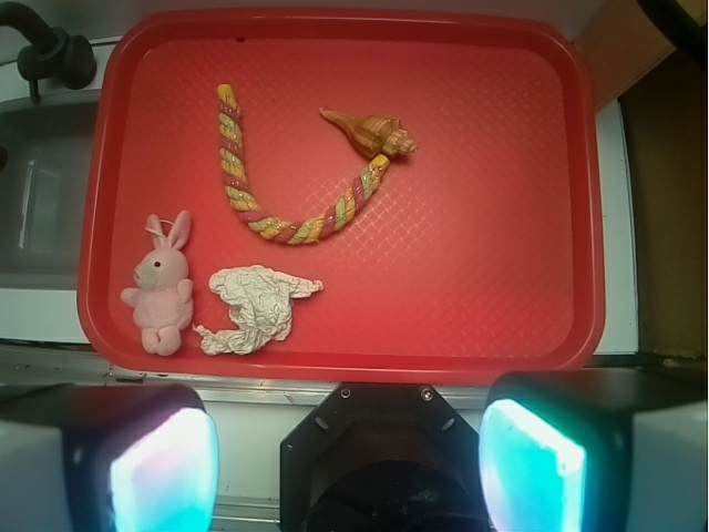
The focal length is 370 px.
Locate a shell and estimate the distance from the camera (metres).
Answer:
(371,132), 0.274 metres

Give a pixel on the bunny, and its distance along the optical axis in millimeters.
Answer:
[162, 286], 262 millimeters

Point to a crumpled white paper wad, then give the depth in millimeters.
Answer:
[256, 307], 258 millimeters

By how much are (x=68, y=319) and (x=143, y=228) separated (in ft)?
0.345

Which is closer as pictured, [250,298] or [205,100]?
[250,298]

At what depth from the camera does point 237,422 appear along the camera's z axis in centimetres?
28.6

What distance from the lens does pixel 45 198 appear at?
0.316 meters

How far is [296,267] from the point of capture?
0.955 feet

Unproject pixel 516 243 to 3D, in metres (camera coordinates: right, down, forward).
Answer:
(0.144, -0.022, 0.289)

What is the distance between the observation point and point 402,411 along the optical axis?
0.259m

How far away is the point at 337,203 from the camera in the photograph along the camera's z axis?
0.913 feet

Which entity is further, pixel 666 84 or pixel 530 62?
pixel 530 62

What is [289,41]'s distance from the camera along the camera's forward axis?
31.2 centimetres

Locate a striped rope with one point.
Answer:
(296,233)

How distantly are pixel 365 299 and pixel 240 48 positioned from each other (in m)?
0.245

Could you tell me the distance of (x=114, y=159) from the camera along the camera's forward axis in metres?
0.303

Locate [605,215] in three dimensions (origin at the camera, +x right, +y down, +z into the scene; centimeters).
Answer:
(22.4, -4.6, 29.2)

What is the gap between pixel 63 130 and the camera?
323mm

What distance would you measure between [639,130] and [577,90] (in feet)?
0.204

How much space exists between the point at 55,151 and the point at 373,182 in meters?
0.297
